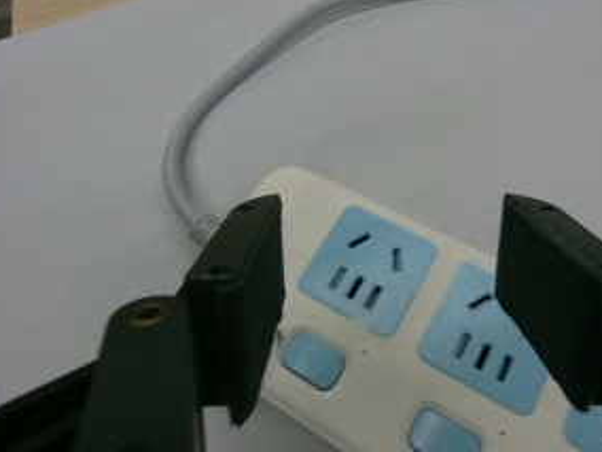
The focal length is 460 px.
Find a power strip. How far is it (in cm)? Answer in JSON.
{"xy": [405, 372], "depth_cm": 12.9}
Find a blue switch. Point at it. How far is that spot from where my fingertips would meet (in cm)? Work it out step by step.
Where the fingertips would meet: at (393, 228), depth ≈ 11.4 cm
Blue switch: at (312, 359), depth ≈ 13.2 cm
Forward = object depth − fingertip depth = 13.2 − 11.4 = 1.8 cm
Right of the fingertips ≈ -2.2 cm
Down from the fingertips ≈ 3.9 cm
Total distance = √(forward² + right² + down²) = √(1.8² + (-2.2)² + 3.9²) = 4.8 cm
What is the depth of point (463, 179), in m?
0.19
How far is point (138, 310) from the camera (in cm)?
6.8
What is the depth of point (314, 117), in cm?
21.3
